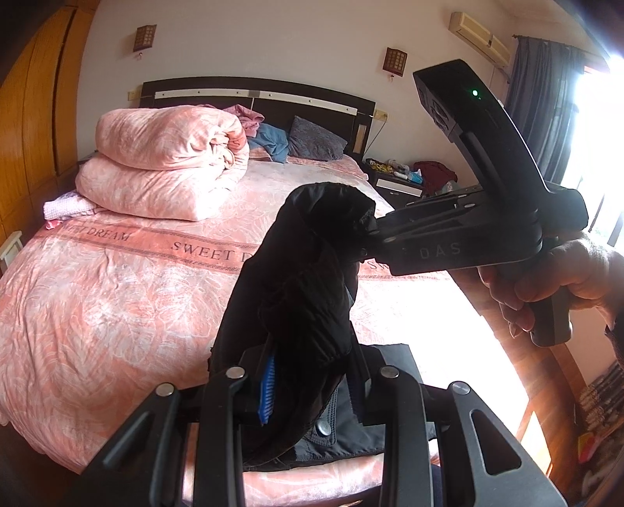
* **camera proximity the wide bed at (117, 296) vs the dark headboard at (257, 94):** the wide bed
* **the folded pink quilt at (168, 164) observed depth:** 0.63 m
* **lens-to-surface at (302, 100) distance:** 1.57 m
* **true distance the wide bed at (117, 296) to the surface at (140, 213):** 0.38 m
